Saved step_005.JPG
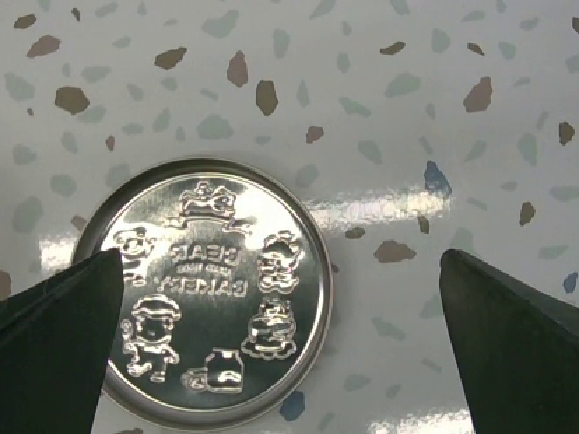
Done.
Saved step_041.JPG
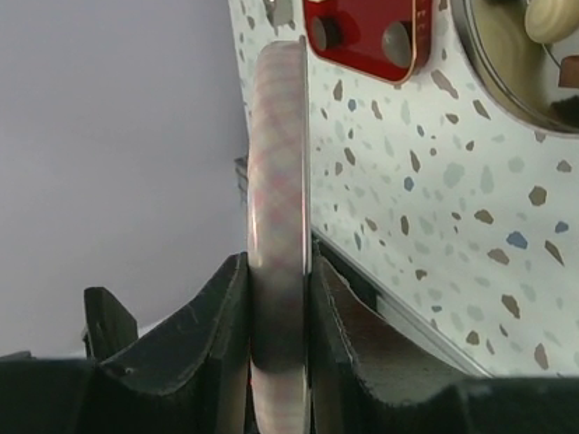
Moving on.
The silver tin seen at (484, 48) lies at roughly 11 inches from the camera.
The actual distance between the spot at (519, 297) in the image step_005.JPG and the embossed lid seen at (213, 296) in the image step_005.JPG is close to 8 inches.
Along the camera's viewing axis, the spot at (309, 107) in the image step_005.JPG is 12 inches out.
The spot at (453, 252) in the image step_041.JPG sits 18 inches from the camera.
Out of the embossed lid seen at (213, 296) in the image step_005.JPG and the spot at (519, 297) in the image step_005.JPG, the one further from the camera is the embossed lid seen at (213, 296) in the image step_005.JPG.
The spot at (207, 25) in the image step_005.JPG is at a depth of 12 inches.
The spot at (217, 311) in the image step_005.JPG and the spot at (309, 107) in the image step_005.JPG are 5 inches apart.
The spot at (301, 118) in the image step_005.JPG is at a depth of 12 inches.
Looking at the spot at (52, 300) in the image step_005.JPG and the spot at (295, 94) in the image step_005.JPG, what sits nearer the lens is the spot at (52, 300) in the image step_005.JPG.
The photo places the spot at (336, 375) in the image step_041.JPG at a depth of 3 inches.
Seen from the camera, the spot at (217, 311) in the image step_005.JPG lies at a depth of 11 inches.
